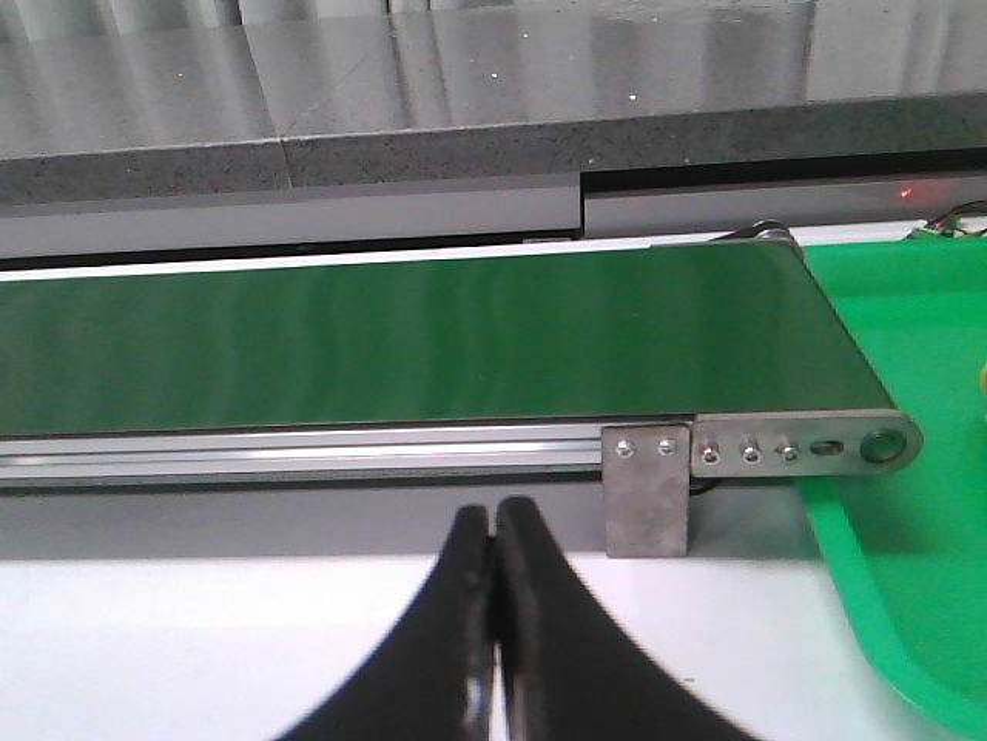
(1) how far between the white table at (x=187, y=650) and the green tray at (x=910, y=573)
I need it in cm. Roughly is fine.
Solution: Somewhere around 29 centimetres.
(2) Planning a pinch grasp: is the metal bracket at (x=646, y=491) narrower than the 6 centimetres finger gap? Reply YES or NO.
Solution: YES
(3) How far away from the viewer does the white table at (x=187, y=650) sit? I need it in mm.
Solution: About 312 millimetres from the camera.
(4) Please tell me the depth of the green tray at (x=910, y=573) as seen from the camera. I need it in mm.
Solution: Estimated at 299 millimetres.
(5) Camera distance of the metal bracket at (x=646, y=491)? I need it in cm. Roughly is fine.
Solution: Depth: 30 centimetres.
